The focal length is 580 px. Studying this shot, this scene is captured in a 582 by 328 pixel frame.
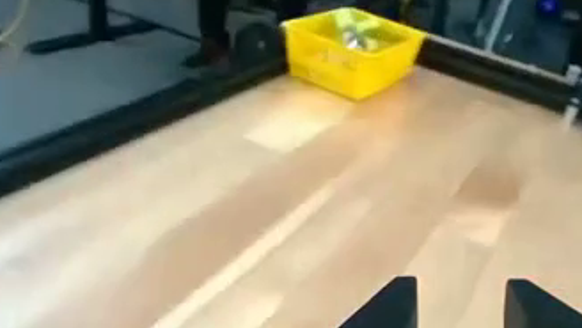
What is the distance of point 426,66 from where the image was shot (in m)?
0.77

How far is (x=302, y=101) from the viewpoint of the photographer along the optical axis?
60.0 centimetres

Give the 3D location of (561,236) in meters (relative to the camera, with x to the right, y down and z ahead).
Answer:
(0.216, 0.058, 0.429)

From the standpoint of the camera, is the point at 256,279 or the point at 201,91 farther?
the point at 201,91

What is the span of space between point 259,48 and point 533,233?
14.88 inches

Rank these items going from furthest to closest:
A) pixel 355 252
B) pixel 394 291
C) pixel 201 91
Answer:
1. pixel 201 91
2. pixel 355 252
3. pixel 394 291

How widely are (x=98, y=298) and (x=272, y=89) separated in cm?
34.0

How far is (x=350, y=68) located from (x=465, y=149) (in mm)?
147

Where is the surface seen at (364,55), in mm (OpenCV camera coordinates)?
(76, -109, 585)

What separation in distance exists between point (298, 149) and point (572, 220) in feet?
0.80

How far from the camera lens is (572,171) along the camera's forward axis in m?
0.54

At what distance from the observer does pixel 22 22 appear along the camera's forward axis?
2.89 meters

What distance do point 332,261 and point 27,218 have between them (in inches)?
7.28

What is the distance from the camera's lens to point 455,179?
1.617 feet

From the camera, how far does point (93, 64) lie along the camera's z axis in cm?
260.2

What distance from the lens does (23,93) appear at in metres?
2.27

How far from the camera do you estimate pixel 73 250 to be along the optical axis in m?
0.36

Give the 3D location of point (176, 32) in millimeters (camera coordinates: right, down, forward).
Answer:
(-560, -662, 3138)

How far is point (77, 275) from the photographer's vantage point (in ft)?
1.11

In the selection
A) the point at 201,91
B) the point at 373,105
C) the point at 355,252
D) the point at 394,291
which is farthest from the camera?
the point at 373,105

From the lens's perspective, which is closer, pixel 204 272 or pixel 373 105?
pixel 204 272

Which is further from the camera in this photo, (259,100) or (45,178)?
(259,100)

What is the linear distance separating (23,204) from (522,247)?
13.33 inches
